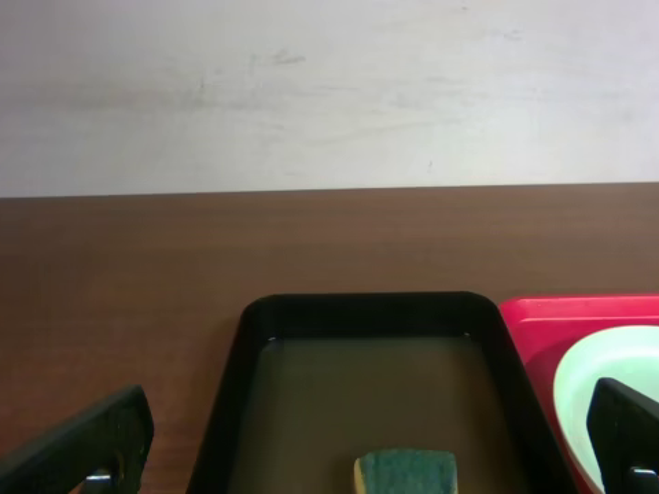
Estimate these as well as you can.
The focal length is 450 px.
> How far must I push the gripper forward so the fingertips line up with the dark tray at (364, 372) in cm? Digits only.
18.1
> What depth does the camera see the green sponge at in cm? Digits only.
22.7
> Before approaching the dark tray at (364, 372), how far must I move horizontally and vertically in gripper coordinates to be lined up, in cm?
0.6 left, then 15.2 down
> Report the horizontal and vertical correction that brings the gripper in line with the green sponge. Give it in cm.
1.2 right, then 13.0 down
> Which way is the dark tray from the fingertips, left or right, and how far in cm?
0.6 left
